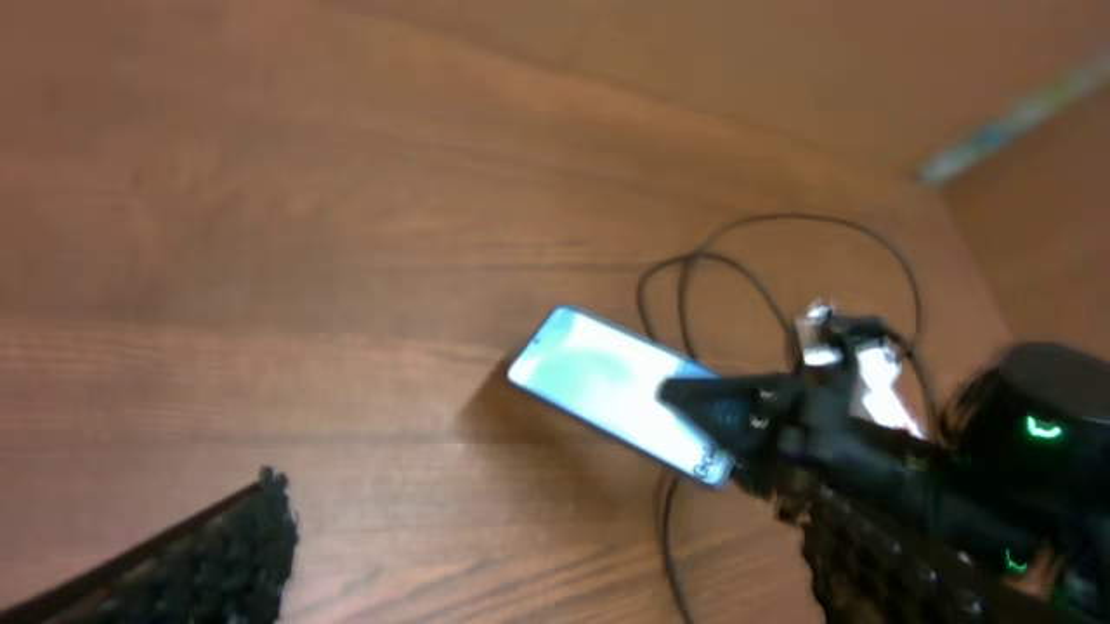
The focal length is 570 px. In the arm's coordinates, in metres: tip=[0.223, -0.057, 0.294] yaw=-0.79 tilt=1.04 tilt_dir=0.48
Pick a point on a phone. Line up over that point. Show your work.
Phone: pixel (592, 366)
Spot straight below the gripper: (315, 591)
Error right in the picture ≈ 0.141 m
Error up in the picture ≈ 0.141 m
Picture right, in the arm's axes = (cos(yaw), sin(yaw)) = (cos(-0.79), sin(-0.79)) = (0.704, -0.710)
Picture up, in the arm's axes = (-sin(yaw), cos(yaw)) = (0.710, 0.704)
Move = error right × picture right + error up × picture up = 0.141 × (0.704, -0.710) + 0.141 × (0.710, 0.704) = (0.199, -0.001) m
Goal = tip + move = (0.223, -0.057) + (0.199, -0.001) = (0.422, -0.058) m
Length of the move = √(0.199² + (-0.001)²) = 0.199 m
Lined up to begin with (within 0.02 m)? 0.199 ≥ 0.02, so no
